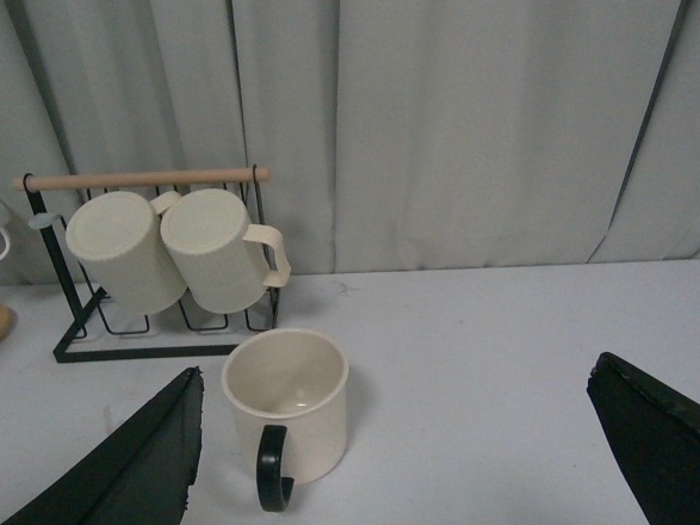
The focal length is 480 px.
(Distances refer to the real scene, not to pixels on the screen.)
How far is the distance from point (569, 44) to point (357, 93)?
0.213 metres

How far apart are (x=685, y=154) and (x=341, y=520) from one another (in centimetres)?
52.4

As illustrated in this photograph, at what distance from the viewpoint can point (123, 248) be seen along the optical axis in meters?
0.386

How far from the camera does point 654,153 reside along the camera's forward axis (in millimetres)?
532

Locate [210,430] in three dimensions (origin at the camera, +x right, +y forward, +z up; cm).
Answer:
(-12.1, 40.8, -14.6)

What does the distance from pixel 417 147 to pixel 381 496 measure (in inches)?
13.66

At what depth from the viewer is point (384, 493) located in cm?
35.8

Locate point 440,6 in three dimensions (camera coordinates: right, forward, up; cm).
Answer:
(8.4, 44.0, 23.8)

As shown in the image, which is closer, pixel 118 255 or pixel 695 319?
pixel 118 255

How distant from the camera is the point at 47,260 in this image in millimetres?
587

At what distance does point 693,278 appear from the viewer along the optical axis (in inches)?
23.78

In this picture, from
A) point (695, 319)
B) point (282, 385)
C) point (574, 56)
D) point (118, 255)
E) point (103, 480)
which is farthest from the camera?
point (695, 319)

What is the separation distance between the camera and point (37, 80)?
47.5cm

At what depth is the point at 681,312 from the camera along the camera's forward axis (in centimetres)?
54.8

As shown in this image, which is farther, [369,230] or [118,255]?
[369,230]

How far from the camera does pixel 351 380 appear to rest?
1.513 ft

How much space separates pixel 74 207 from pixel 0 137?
0.324 ft

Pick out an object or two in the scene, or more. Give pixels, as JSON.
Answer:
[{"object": "cup", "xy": [297, 407]}]
